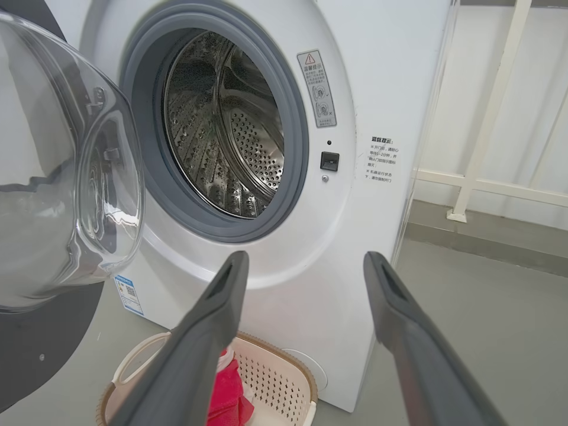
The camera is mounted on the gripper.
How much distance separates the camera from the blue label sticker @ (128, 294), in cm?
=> 69.0
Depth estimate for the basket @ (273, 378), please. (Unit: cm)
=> 49.0
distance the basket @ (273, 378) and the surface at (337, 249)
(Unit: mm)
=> 285
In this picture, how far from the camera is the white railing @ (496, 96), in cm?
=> 94.8
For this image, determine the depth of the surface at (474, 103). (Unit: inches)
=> 40.9
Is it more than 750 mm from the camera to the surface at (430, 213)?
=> Yes.
